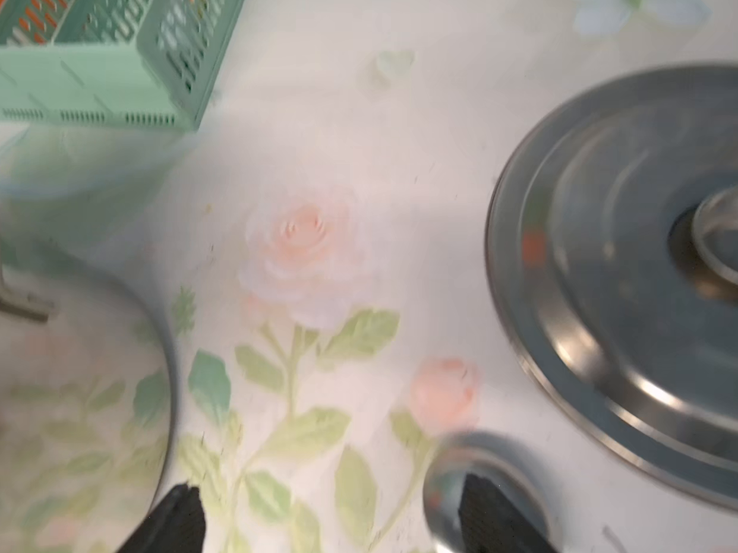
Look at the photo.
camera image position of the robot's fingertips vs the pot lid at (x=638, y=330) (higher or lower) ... lower
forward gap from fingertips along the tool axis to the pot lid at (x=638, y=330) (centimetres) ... 13
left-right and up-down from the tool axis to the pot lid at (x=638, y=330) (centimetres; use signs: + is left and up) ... -18, -4
